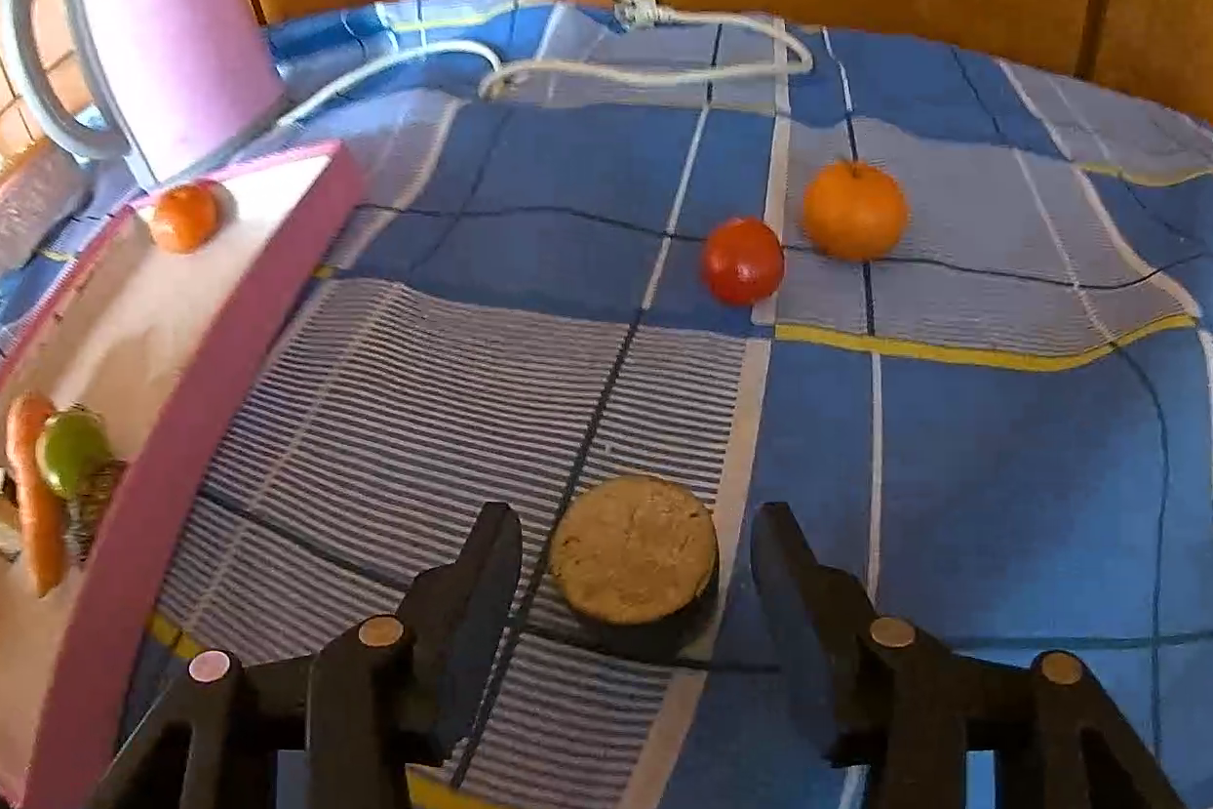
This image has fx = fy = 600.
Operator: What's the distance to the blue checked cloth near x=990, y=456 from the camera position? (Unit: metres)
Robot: 0.149 metres.
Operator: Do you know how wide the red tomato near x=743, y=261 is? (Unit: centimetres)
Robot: About 2.8 centimetres across.
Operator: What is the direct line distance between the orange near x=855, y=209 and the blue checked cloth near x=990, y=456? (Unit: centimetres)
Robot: They're about 9.7 centimetres apart.
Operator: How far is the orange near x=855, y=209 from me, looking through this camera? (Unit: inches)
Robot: Close to 7.8 inches.
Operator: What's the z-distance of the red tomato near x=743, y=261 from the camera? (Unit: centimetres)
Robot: The red tomato near x=743, y=261 sits about 19.1 centimetres away.
